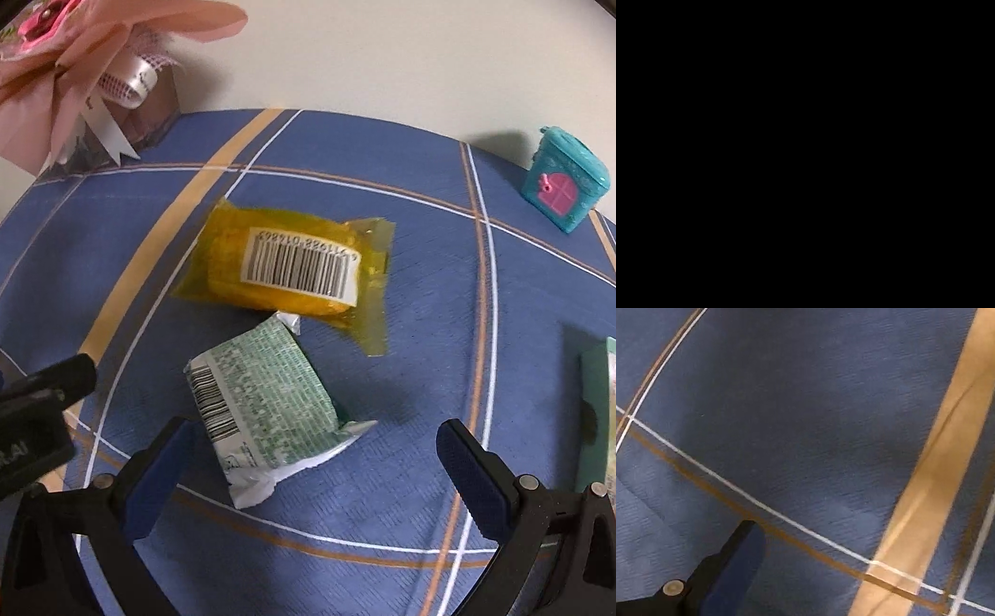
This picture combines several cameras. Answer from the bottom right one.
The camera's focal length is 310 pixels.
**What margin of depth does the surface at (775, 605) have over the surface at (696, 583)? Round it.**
About 6 centimeters

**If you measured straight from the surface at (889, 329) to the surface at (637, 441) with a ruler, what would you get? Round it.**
About 18 centimeters

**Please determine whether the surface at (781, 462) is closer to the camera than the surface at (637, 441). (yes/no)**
Yes

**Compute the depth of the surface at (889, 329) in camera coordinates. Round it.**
About 17 centimeters

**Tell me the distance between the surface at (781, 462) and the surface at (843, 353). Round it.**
About 7 centimeters

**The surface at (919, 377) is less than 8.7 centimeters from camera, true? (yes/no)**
No

